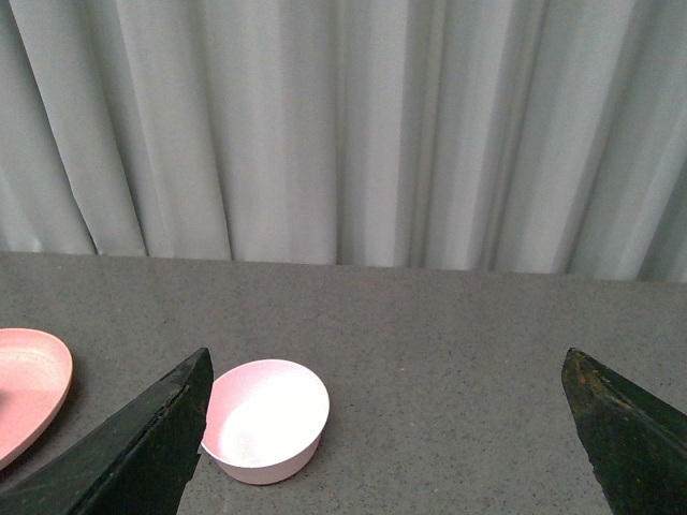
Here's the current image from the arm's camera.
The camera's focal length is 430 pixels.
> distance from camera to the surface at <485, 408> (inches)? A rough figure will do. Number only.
17
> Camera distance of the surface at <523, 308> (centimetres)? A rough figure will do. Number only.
60
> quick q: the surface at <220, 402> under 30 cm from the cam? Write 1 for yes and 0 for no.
0
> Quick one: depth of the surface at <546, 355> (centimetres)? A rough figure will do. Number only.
51
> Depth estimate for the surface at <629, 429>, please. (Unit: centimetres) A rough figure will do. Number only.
8
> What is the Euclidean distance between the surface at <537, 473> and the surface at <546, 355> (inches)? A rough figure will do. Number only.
7
